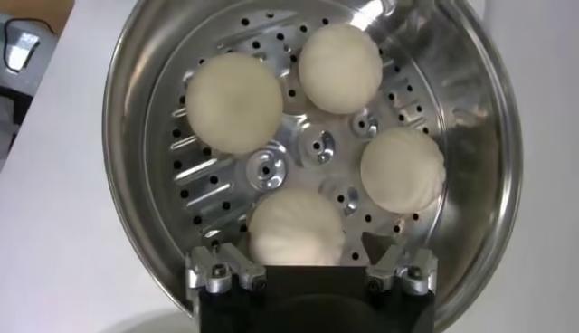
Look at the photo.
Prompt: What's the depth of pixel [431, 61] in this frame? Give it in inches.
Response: 10.9 in.

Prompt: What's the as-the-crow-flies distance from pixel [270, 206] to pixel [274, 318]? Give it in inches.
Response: 4.3 in.

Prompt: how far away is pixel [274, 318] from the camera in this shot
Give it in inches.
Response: 4.9 in.

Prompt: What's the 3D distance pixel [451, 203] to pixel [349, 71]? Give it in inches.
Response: 6.0 in.

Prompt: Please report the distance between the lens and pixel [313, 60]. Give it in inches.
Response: 9.4 in.

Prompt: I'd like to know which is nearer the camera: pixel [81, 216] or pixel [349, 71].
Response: Pixel [349, 71].

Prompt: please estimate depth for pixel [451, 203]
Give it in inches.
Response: 10.6 in.

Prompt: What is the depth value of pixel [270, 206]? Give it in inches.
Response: 9.0 in.

